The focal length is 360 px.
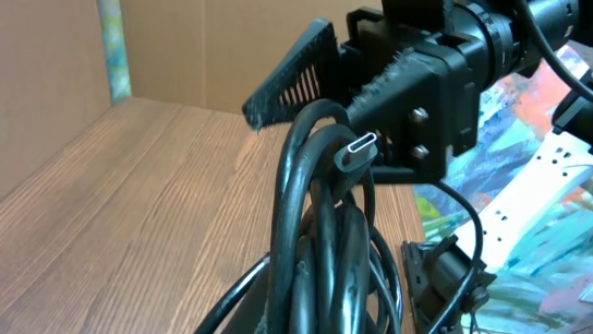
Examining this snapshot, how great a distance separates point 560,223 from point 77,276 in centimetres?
139.9

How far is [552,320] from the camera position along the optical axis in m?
1.491

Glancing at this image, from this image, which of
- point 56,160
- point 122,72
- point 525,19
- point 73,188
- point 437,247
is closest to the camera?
point 525,19

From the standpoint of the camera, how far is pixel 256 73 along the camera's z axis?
0.942 metres

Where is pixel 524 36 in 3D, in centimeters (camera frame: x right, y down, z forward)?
(13.2, -7.5, 19.6)

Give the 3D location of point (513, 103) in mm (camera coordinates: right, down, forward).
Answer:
(592, -174, 933)

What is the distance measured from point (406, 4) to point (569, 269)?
156.6cm

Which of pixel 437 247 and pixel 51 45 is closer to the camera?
pixel 437 247

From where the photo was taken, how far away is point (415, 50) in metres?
0.157

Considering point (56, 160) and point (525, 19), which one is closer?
point (525, 19)

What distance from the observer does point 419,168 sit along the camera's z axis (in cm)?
17.0

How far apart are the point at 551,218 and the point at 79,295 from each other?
4.448 ft

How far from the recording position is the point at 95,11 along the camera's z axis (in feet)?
2.698

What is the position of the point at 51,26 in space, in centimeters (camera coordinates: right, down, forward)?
(-47.8, -27.4, 69.7)

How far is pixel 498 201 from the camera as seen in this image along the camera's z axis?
1.479 ft

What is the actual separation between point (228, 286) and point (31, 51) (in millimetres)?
559

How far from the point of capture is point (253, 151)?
0.890m

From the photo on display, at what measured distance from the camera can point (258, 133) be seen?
3.131 ft

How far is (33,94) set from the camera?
68.6 centimetres

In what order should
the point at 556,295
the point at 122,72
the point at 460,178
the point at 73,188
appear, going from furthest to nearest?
the point at 556,295 > the point at 460,178 > the point at 122,72 > the point at 73,188

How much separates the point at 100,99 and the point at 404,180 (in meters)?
0.939

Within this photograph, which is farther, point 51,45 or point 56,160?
point 56,160

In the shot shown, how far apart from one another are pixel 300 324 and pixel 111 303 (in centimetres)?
56.5
